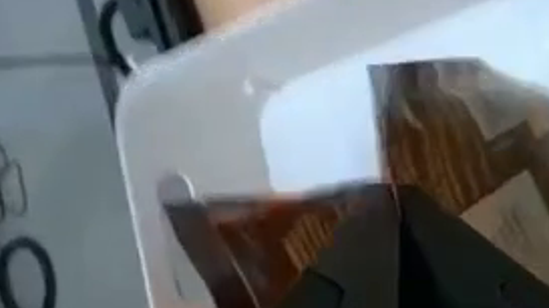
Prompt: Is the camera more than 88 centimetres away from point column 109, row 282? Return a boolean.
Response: true

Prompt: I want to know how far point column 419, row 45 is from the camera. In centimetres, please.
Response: 27.0 centimetres

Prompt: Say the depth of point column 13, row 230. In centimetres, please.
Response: 224.5 centimetres

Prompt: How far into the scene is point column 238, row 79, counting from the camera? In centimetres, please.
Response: 29.5 centimetres

